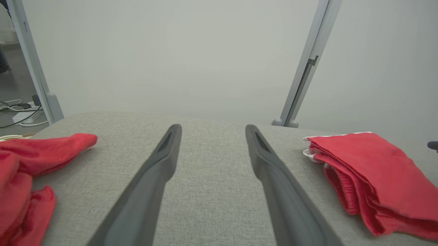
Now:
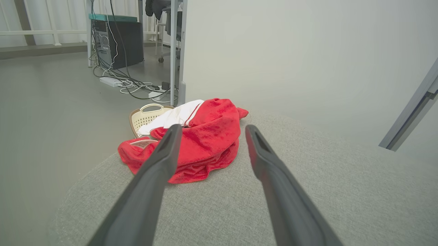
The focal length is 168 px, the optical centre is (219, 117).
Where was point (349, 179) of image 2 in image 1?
[257, 211]
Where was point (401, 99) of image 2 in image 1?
[304, 72]
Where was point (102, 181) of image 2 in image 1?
out of view
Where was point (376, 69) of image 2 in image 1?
[277, 45]
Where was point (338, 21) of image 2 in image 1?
out of view
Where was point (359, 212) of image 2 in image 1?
out of view
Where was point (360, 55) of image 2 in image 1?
[259, 32]
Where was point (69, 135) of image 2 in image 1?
out of view
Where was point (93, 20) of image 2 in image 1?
out of view
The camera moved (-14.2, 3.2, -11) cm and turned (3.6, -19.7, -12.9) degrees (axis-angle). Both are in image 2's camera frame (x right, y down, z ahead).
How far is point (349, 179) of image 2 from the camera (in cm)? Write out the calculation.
In image 1: (257, 211)
Lens distortion: small
Corrected for the turn = (257, 211) rotated by (-3.6, 19.7, 12.9) degrees = (299, 254)
Parallax in y = 254 - 179 = 75 px
Pixels from centre = 254 - 117 = 137 px
Depth = (focal length * move down - pixels from centre * move ahead) / parallax = (168 * 3.2 - 137 * (-11)) / 75 = (537.6 - (-1507)) / 75 = 2044.6 / 75 = 27.3 cm
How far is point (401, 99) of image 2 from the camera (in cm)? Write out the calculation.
In image 1: (304, 72)
Lens distortion: too large to triangulate
Estimated depth ~ 58.1 cm
